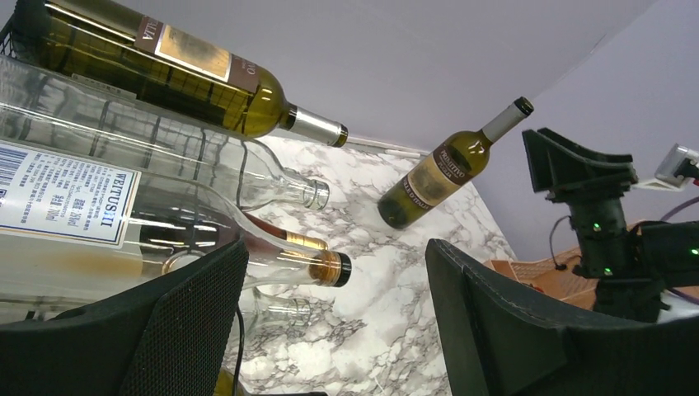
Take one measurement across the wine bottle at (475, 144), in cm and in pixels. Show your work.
Actual size ~ 29.2 cm
Endpoints: (385, 221), (528, 100)
Apparent size = sqrt((528 - 385)**2 + (221 - 100)**2) = 187 px
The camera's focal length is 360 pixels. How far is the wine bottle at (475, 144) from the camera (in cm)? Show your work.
Depth = focal length * actual size / apparent size = 360 * 29.2 / 187 = 56.2 cm
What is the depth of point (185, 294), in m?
0.09
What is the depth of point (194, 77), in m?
0.31
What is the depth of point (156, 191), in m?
0.20
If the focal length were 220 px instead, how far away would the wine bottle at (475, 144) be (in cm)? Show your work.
Depth = focal length * actual size / apparent size = 220 * 29.2 / 187 = 34.4 cm
